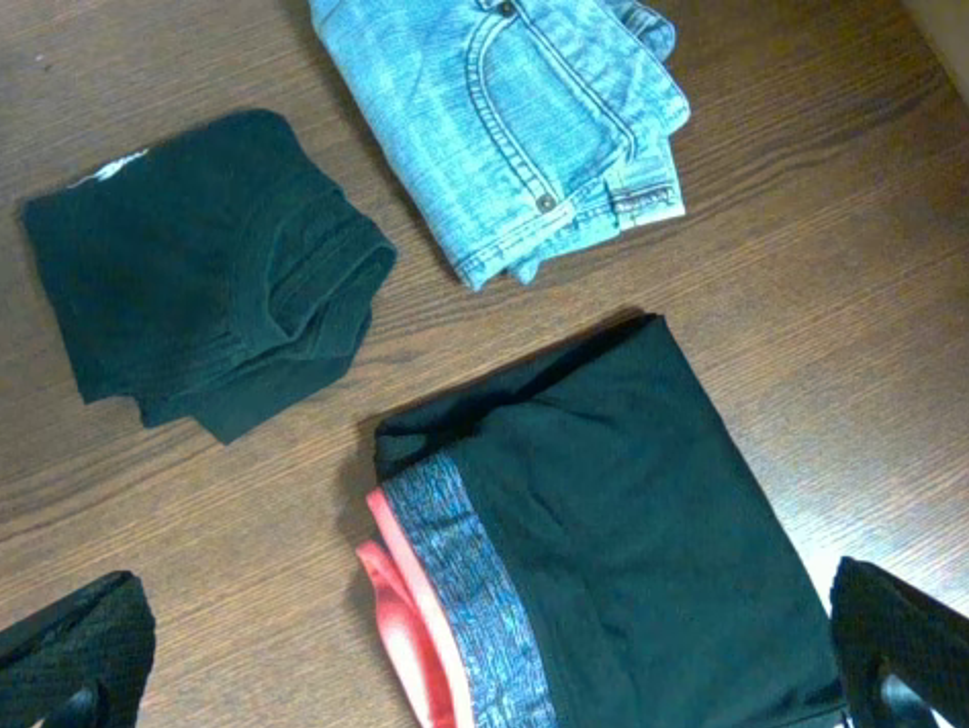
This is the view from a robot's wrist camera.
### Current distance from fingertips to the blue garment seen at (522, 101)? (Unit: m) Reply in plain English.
Right now, the blue garment seen at (522, 101) is 0.314m from the gripper tips.

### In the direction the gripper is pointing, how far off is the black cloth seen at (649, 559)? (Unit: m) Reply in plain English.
The remaining forward travel before the fingers are even with the black cloth seen at (649, 559) is 0.190m.

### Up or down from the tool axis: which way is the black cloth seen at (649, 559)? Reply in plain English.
In the end effector's frame, pointing straight at the black cloth seen at (649, 559) requires the gripper to move down.

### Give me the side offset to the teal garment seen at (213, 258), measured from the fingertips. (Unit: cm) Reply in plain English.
The side offset from the fingertips to the teal garment seen at (213, 258) works out to 12.9cm to the left.

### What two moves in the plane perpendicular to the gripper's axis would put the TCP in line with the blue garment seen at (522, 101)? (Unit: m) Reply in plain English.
To center the blue garment seen at (522, 101) on the tool axis, the gripper moves 0.029m to the right and 0.053m up.

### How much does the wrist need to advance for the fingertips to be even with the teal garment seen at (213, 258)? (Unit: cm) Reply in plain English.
Depth-wise, along the approach, the teal garment seen at (213, 258) lies in front of the fingers by 25.6cm.

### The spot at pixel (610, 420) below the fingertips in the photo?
No.

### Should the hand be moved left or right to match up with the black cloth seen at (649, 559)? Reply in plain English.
Relative to the end effector, the black cloth seen at (649, 559) falls on the right.

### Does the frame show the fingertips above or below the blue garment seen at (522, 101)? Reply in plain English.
The fingertips appear below the blue garment seen at (522, 101) in the frame.

